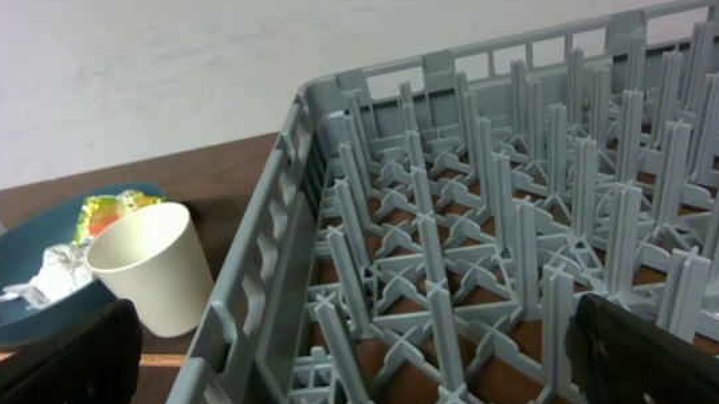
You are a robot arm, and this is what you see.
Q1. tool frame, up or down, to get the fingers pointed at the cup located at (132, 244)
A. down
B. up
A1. A

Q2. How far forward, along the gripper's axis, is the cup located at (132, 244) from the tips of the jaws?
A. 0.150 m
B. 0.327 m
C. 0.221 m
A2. C

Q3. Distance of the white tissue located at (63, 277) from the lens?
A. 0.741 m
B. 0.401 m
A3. B

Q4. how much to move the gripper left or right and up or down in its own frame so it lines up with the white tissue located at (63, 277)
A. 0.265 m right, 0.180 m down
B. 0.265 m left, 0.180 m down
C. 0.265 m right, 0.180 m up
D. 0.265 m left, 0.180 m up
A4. B

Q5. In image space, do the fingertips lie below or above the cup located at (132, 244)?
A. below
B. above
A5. A

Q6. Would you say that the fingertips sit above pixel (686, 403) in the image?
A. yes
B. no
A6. A

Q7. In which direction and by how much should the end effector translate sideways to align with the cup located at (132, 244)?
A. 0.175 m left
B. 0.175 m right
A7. A

